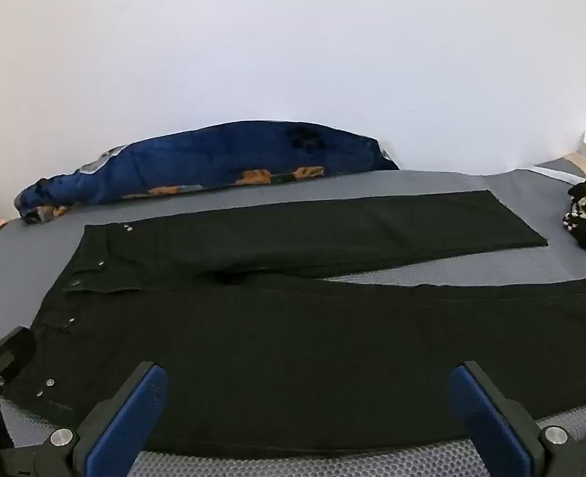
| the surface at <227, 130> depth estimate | 62.6 centimetres. |
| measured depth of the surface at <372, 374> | 27.8 centimetres. |
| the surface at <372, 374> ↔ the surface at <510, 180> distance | 68.4 centimetres. |
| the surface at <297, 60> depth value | 61.6 centimetres. |
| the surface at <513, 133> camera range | 69.1 centimetres. |
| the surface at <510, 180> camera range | 70.1 centimetres. |
